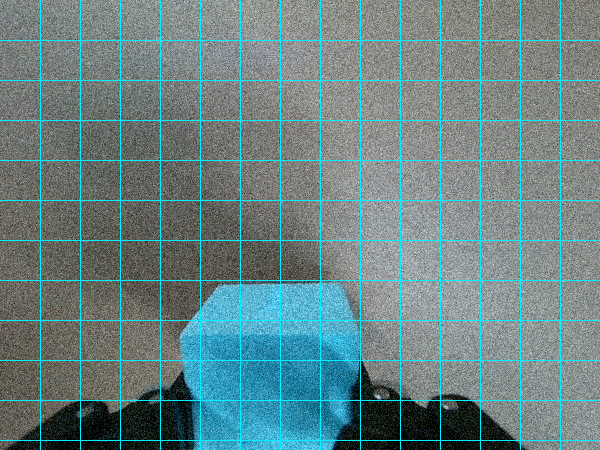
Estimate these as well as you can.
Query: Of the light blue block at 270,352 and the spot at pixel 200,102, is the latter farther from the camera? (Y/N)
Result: Y
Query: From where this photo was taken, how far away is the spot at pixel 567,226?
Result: Close to 7.4 in.
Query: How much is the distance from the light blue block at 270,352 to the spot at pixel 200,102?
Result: My estimate is 5.1 in.
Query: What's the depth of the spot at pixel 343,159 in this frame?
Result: 7.3 in.
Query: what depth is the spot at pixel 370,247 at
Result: It's roughly 7.5 in from the lens.
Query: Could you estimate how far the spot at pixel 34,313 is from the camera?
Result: Maybe 7.8 in.
